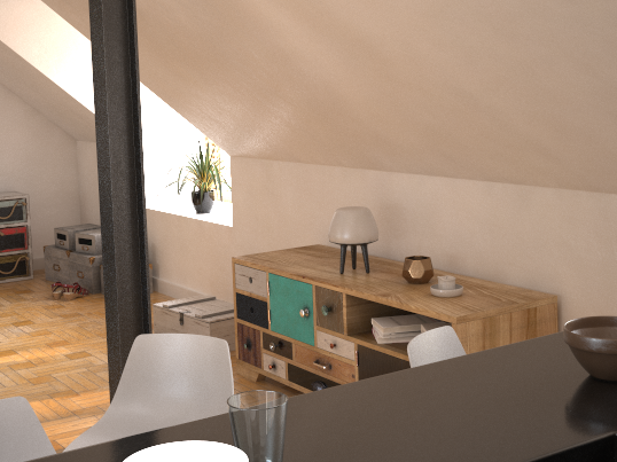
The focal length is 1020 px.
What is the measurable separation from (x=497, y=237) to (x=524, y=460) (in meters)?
2.84

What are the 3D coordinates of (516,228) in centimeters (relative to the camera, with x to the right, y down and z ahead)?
(91, -1, 448)

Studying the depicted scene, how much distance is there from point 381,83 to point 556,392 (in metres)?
2.30

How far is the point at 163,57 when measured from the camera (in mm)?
5472

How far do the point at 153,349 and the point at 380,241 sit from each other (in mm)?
2501

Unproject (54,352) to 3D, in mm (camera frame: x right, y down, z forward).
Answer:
(-1508, 718, 6063)

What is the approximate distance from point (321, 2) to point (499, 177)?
1.19 m

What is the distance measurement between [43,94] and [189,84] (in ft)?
8.66

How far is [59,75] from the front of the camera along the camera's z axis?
732cm

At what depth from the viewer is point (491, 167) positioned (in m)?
4.43

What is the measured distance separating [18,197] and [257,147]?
9.67 ft

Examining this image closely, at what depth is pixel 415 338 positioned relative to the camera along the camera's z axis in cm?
282

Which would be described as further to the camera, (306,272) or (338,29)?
(306,272)

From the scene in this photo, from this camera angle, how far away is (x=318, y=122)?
5.08 m

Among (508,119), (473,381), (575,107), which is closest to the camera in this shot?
(473,381)

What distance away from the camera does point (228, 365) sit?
9.29 feet

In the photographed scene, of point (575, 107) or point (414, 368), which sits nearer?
point (414, 368)

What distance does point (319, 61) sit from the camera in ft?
14.4

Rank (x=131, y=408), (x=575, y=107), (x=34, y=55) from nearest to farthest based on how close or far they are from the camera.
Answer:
(x=131, y=408) → (x=575, y=107) → (x=34, y=55)

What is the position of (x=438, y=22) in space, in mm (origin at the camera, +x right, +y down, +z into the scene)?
(455, -729, 3518)

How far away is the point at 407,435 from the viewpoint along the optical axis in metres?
1.95

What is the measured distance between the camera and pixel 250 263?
5270mm

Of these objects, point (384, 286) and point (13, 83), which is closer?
point (384, 286)
